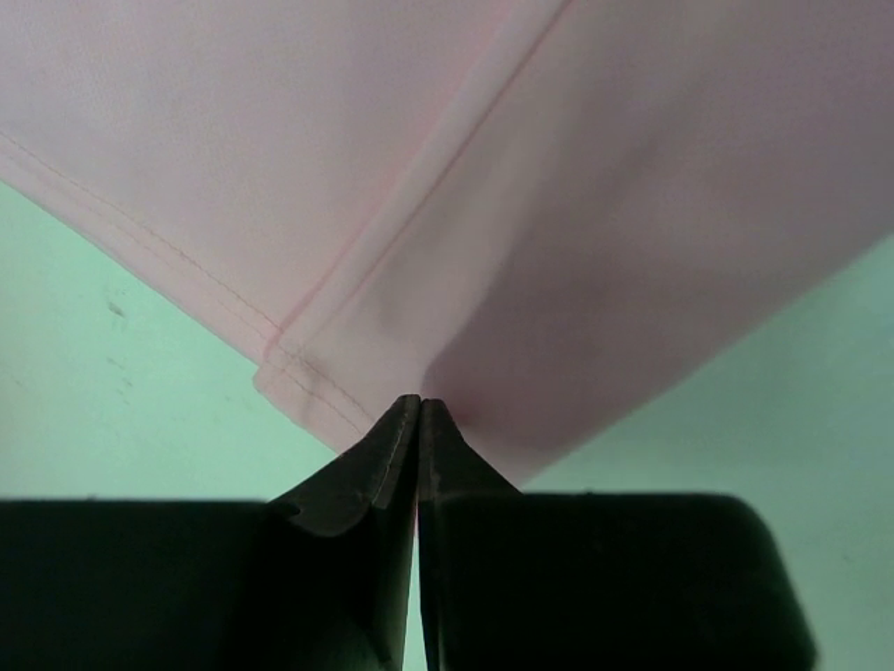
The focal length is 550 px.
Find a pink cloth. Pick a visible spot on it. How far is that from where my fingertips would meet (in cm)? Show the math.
Where the fingertips would meet: pixel (421, 406), depth ~ 14.9 cm
Pink cloth: pixel (513, 210), depth ~ 12.3 cm
Ahead = object depth - fingertip depth = 12.3 - 14.9 = -2.6 cm
Right of the fingertips ~ 2.2 cm
Down from the fingertips ~ -4.7 cm
Straight-line distance = sqrt(ahead**2 + right**2 + down**2) = sqrt((-2.6)**2 + 2.2**2 + (-4.7)**2) = 5.8 cm
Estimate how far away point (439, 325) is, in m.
0.148
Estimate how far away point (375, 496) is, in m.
0.080
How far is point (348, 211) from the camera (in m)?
0.138
